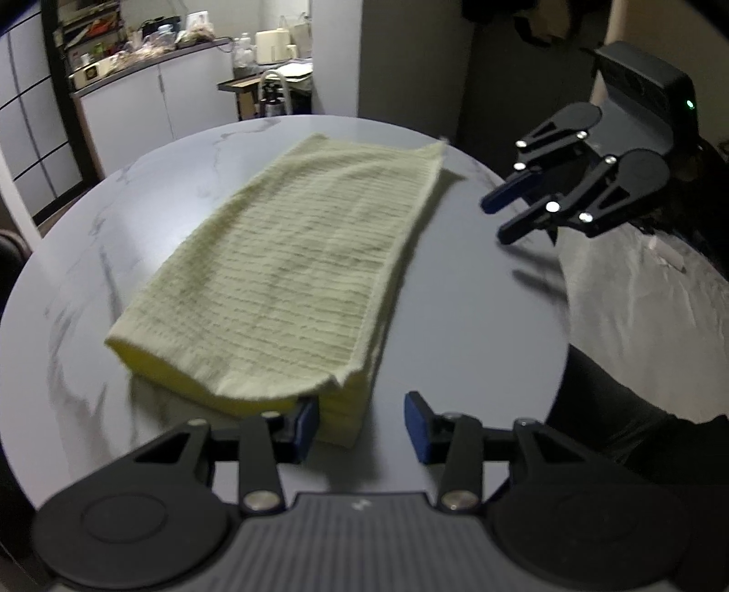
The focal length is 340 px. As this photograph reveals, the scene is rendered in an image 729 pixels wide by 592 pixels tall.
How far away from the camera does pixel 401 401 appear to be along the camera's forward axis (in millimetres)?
173

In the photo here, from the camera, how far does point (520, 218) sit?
0.703 ft

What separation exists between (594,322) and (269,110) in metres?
1.259

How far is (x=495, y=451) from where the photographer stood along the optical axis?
9.3 cm

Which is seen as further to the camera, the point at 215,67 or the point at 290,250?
the point at 215,67

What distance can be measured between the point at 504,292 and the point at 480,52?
1557mm

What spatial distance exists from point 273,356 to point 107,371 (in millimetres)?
112

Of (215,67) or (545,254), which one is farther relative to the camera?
(215,67)

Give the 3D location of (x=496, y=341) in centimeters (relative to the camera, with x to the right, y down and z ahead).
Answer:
(8.1, 1.5, 19.7)

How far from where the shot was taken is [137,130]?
1349 mm

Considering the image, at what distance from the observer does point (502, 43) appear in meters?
1.041

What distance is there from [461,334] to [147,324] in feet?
0.600

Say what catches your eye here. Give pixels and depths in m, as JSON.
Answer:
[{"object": "pale yellow towel", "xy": [301, 273], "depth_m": 0.222}, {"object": "round marble table", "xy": [479, 319], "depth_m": 0.208}]

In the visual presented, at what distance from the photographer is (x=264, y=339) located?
18.9cm

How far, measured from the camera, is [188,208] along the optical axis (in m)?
0.281

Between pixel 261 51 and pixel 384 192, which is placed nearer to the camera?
pixel 384 192

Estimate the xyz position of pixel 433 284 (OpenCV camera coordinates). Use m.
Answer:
(0.048, -0.021, 0.225)

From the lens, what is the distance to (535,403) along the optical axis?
17.1cm
